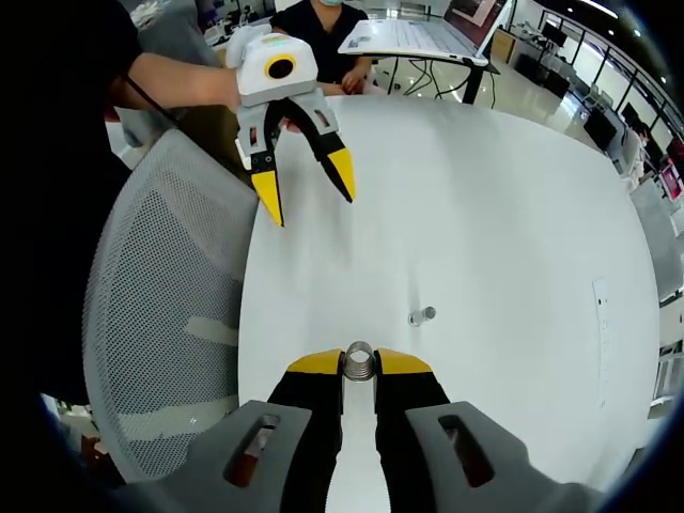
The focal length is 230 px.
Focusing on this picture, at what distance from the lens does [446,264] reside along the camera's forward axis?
0.257 meters

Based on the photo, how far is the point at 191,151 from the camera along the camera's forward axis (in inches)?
7.97

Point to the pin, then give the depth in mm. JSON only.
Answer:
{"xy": [423, 315], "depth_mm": 184}

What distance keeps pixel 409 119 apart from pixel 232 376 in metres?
0.518

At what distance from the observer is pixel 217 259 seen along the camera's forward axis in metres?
0.246

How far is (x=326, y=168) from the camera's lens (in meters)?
0.197

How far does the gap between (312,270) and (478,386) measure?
0.241m

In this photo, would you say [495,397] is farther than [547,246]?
No

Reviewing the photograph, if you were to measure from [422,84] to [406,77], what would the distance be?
200 mm

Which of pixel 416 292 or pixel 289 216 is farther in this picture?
pixel 289 216

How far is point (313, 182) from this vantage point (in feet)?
1.035

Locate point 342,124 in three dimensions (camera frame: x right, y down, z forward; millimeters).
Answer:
(-19, -232, 371)

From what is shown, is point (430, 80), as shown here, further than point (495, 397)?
Yes

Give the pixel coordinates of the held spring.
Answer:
[360, 361]

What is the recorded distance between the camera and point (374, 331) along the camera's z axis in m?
0.230

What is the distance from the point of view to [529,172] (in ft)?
1.052

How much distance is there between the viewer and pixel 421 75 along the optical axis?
72.62 inches

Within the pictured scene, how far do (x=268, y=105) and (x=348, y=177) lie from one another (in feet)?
0.360

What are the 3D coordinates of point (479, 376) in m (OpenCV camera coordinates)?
(0.145, 0.145, 0.200)
